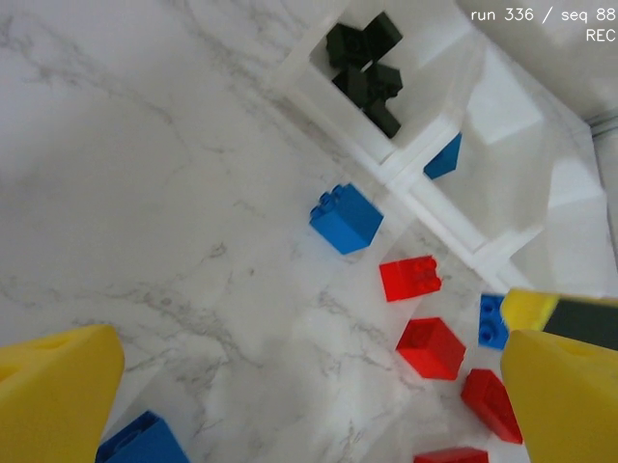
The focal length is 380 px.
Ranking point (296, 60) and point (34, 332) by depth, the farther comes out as point (296, 60).
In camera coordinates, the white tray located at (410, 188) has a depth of 31 cm.
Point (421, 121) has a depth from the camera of 30 cm.
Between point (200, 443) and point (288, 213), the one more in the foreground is point (200, 443).
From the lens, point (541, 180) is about 34 cm away.
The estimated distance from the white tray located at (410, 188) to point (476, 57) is 14 cm.
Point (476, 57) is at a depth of 34 cm.
